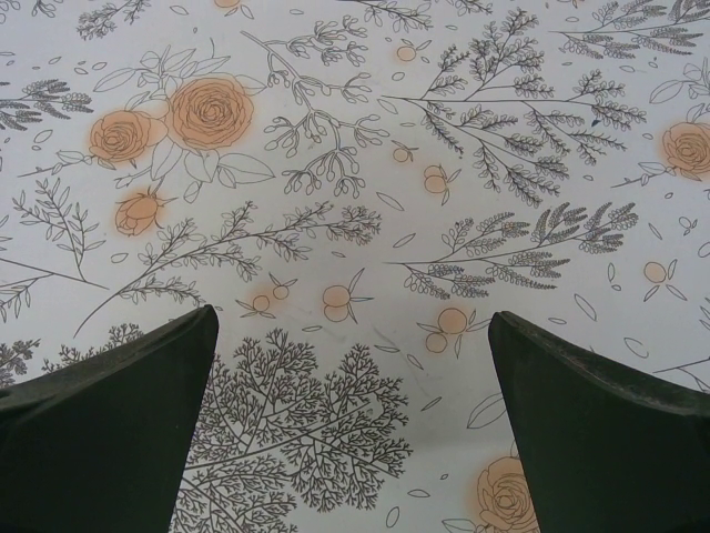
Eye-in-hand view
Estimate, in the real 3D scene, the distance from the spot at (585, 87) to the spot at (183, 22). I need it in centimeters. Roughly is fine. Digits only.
20
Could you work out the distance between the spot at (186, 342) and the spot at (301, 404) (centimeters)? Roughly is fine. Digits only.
6
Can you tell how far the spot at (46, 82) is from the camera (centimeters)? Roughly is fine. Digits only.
20
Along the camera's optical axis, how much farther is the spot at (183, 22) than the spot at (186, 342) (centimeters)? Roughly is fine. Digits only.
9
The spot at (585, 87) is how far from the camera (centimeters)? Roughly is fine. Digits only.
21
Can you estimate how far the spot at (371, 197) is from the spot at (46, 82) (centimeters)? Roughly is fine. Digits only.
16
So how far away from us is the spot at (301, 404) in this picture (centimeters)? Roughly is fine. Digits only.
17
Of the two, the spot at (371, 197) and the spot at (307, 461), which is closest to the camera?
spot at (307, 461)
